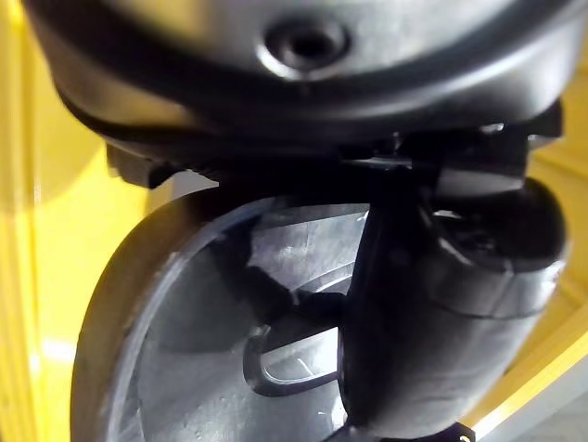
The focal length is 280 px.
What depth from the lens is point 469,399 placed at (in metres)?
0.06

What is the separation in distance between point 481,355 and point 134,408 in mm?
84

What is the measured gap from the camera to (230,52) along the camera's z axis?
4.3cm

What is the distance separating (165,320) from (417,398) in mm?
66

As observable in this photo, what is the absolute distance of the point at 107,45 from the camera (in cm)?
4.4

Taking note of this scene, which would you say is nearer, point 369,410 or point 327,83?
point 327,83

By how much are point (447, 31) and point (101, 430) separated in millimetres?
102

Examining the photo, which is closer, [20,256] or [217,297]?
[217,297]

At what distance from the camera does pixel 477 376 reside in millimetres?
58

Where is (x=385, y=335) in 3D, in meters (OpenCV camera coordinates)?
(0.022, 0.027, 0.063)

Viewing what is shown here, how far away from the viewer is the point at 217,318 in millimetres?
83

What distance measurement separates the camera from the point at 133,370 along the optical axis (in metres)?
0.06

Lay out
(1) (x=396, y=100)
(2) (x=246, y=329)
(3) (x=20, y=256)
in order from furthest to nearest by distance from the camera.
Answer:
(3) (x=20, y=256), (2) (x=246, y=329), (1) (x=396, y=100)

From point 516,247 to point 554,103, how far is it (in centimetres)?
2.8

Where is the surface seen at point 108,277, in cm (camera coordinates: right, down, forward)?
(-4.7, 1.4, 7.2)

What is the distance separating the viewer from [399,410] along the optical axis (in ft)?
0.22

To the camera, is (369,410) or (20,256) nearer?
(369,410)

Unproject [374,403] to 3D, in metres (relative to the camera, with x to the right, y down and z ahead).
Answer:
(0.022, 0.049, 0.072)

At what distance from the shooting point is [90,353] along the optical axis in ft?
0.22

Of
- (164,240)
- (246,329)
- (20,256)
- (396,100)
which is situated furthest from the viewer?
(20,256)

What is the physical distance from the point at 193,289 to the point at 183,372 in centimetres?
2.8

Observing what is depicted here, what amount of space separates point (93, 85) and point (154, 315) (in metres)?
0.05

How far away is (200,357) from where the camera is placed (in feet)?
0.28
